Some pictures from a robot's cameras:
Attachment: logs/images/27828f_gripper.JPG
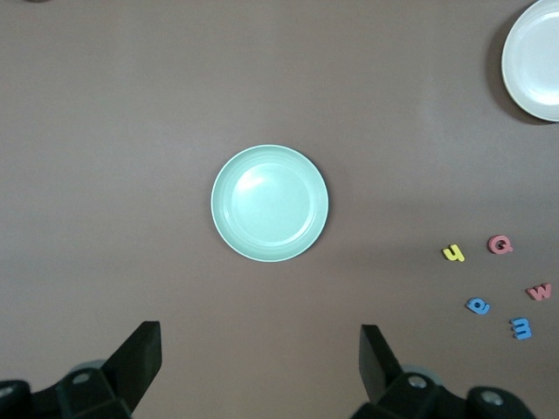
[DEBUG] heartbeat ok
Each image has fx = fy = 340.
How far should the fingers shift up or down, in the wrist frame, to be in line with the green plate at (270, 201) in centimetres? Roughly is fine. Up: 4 cm.
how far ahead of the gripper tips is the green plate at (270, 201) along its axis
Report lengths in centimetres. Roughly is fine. 43 cm.
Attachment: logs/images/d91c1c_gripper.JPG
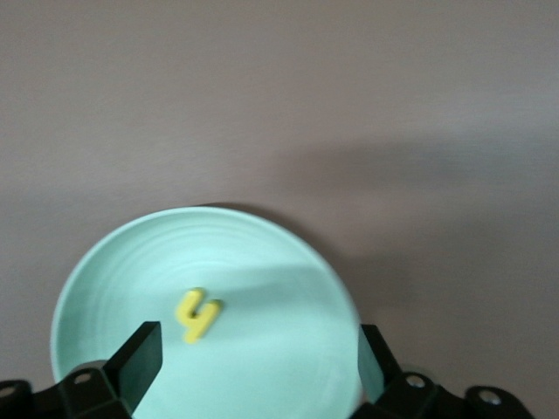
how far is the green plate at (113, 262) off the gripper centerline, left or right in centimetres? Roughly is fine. Left: 10 cm.
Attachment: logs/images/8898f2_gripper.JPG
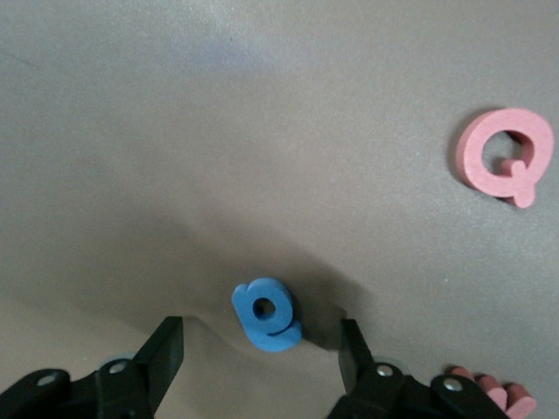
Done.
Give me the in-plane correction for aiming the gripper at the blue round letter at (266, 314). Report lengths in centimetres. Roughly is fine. Right: 0 cm, up: 2 cm.
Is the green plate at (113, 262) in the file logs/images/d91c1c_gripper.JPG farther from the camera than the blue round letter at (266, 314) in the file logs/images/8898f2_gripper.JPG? Yep.
